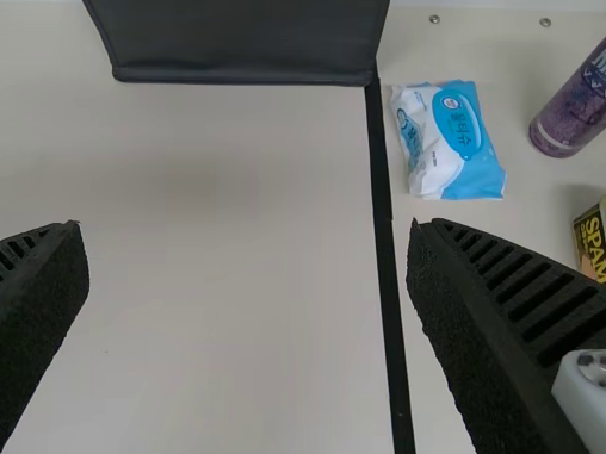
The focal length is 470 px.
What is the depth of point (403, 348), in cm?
41.7
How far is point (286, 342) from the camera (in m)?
0.42
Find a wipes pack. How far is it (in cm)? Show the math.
Position in the image: (453, 165)
Edges: (435, 86), (461, 199)
Apparent span = sqrt((461 - 435)^2 + (199 - 86)^2) = 116 px
True span: about 11.7 cm
Distance = focal length * true span / apparent span = 470 * 11.7 / 116 = 47.4 cm
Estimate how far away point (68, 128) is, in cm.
50.8
